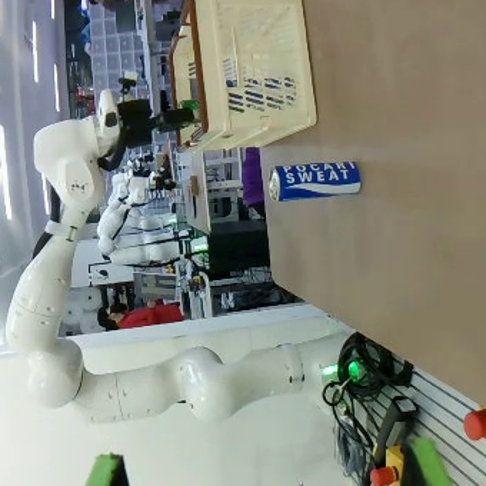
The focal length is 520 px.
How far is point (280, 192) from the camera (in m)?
0.732
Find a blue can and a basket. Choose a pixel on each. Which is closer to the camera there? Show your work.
Blue can: pixel (315, 180), depth ≈ 72.3 cm
Basket: pixel (248, 72), depth ≈ 83.0 cm
Depths: 72.3 < 83.0
Closer to the camera: blue can
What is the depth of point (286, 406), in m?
2.223
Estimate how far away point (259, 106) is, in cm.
84.7
